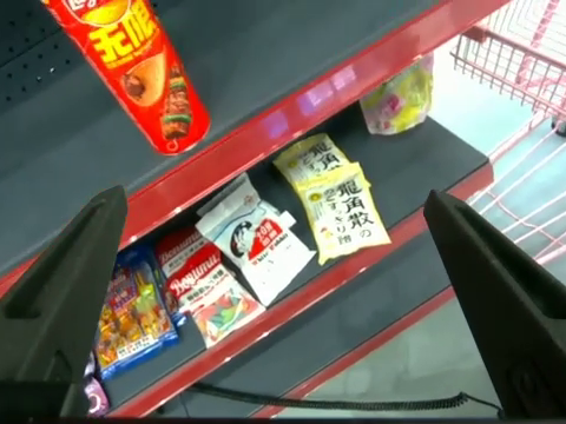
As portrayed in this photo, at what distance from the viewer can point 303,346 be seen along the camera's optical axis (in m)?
1.06

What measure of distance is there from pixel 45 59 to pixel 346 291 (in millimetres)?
894

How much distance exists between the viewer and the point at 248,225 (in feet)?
2.50

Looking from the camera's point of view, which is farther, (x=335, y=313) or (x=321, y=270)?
(x=335, y=313)

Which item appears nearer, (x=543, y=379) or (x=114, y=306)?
(x=543, y=379)

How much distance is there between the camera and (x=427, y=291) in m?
1.08

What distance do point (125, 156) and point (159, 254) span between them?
459 millimetres

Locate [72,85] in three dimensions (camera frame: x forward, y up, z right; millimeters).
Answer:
(522, 175, -291)

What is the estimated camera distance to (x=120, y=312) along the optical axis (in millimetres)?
743

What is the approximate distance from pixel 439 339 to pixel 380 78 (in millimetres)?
907

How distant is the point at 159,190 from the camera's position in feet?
1.23

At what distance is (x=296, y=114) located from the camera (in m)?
0.40

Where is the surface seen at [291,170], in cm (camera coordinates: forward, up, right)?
(84.9, 8.8, 1.8)

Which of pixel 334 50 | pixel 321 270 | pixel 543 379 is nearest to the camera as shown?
pixel 543 379

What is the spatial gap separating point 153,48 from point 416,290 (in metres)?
0.97

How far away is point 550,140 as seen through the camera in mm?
1324

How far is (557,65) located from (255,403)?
0.94m

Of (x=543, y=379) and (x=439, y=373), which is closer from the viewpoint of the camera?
(x=543, y=379)

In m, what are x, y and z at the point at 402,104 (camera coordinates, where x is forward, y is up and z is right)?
(0.817, 0.216, 0.239)

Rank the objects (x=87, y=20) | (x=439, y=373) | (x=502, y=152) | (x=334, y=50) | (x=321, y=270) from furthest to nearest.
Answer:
(x=502, y=152) → (x=439, y=373) → (x=321, y=270) → (x=334, y=50) → (x=87, y=20)

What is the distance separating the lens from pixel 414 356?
1096 millimetres

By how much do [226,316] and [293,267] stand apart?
0.15m

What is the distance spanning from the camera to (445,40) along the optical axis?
0.43 metres
